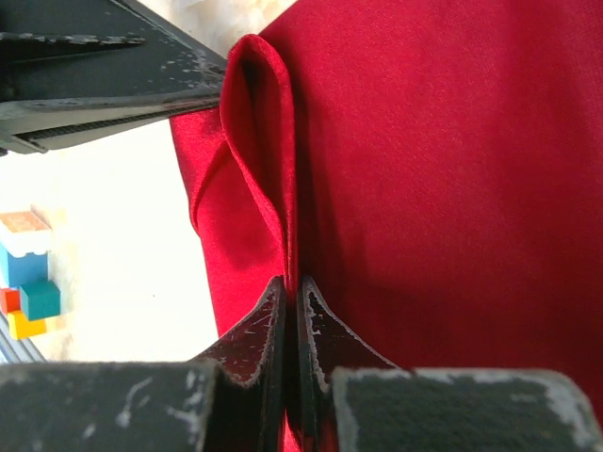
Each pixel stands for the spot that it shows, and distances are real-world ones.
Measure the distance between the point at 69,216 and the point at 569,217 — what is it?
0.344m

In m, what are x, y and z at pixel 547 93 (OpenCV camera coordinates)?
(0.055, -0.029, 0.089)

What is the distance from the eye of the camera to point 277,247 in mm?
153

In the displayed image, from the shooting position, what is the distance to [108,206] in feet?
0.897

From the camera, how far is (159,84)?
14.4 cm

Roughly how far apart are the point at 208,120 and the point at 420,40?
9.0 centimetres

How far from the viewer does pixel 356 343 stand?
0.087 metres

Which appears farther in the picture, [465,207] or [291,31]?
[291,31]

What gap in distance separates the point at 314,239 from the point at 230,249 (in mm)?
40

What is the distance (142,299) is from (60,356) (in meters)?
0.203

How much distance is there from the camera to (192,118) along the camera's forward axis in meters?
0.170

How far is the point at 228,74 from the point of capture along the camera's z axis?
0.482 ft

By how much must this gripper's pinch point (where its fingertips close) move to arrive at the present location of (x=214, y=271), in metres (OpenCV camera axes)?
(-0.034, -0.002, 0.022)

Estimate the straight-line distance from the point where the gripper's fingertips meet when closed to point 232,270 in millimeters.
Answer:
31

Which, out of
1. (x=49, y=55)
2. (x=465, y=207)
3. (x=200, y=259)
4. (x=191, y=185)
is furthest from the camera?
(x=200, y=259)

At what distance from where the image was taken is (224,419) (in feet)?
0.133

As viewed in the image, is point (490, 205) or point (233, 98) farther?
point (233, 98)

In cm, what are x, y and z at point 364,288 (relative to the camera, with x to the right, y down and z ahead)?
(2.0, 2.0, 13.1)

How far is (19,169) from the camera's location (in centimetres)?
41.9

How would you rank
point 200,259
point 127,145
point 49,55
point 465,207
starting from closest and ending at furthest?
1. point 465,207
2. point 49,55
3. point 200,259
4. point 127,145

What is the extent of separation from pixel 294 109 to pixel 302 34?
24mm

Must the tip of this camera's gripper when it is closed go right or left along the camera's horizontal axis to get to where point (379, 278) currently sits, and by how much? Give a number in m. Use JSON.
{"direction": "right", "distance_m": 0.027}

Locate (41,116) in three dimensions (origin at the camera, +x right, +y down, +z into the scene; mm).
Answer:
(-83, -35, 129)

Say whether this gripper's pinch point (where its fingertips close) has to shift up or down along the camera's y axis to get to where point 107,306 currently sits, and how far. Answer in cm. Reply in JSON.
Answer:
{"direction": "down", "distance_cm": 3.6}

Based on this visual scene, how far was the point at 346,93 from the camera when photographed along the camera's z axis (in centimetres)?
12.7

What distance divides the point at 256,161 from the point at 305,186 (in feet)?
0.070

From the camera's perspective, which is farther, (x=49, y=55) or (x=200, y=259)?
(x=200, y=259)
